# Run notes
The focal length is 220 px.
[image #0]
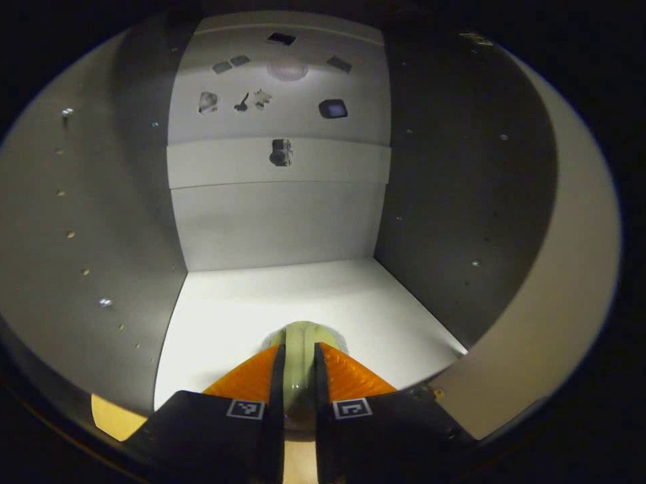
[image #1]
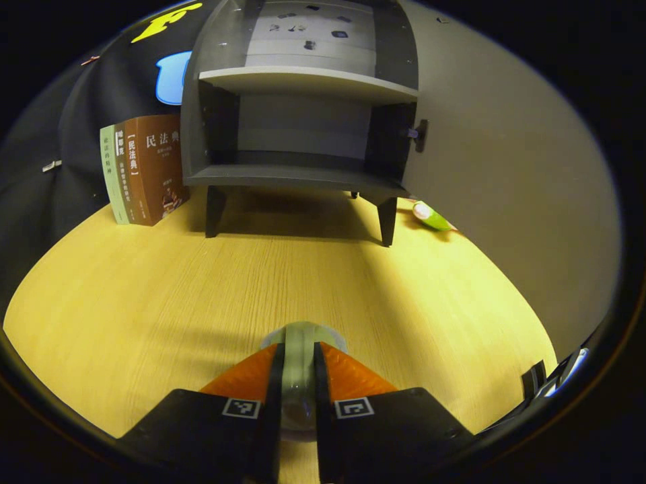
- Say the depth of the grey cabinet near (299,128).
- 18.7in.
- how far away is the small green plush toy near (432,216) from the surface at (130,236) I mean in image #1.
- 26.4in.
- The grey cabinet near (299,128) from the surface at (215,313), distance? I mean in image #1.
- 19.8in.
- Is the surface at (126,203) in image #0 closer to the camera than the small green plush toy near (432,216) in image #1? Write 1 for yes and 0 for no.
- 1
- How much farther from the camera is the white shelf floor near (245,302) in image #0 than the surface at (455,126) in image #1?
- 3.3in.
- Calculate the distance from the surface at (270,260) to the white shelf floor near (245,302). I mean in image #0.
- 4.4in.
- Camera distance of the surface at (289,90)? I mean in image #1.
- 13.8in.
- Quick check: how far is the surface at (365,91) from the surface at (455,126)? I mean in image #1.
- 7.5in.
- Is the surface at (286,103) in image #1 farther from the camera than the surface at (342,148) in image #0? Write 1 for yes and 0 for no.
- 1
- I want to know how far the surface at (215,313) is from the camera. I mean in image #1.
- 8.7in.
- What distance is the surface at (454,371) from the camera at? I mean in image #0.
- 7.4in.
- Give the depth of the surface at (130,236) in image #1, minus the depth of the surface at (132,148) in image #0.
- 7.2in.
